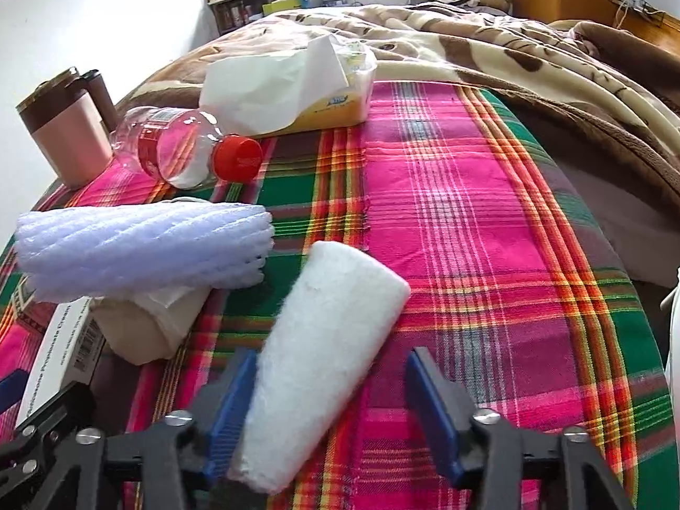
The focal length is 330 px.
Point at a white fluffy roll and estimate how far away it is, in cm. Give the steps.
Position in the image: (345, 301)
Edge pixels: (263, 348), (352, 392)
Apparent span = √((352 − 263)² + (392 − 348)²) = 99 px
Physical span ≈ 3.5 cm
Distance = focal length × physical span ÷ apparent span = 330 × 3.5 ÷ 99 = 11.7 cm
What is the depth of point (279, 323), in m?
0.116
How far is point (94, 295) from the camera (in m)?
0.094
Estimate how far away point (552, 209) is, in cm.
15.7
